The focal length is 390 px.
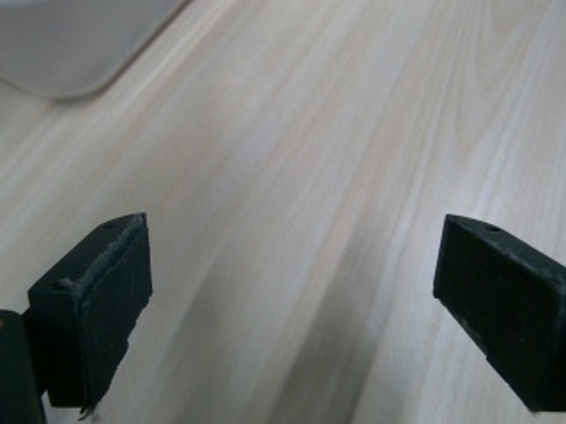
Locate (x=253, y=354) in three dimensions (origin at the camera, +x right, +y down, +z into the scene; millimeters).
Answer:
(-9, 44, 119)

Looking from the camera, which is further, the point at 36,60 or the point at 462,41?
the point at 462,41

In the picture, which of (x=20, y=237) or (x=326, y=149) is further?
(x=326, y=149)

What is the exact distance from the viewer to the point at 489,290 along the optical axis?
0.07 metres

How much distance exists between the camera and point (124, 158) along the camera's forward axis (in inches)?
5.66

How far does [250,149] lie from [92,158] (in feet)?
0.20

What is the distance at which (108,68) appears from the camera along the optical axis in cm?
14.7

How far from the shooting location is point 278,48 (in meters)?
0.18

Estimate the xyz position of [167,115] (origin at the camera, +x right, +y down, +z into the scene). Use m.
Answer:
(-0.047, -0.039, 0.154)

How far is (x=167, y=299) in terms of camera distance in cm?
12.3

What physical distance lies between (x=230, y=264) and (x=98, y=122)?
80mm

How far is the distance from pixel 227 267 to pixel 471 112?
0.13 metres

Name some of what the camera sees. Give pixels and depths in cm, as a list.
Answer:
- bin (52, 45): 11.9 cm

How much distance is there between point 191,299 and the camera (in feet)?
0.41

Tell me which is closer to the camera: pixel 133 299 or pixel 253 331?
pixel 133 299

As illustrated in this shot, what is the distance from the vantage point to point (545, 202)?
0.16 meters

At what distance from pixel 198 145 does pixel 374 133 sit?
0.07 m

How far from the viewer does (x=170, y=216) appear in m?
0.14
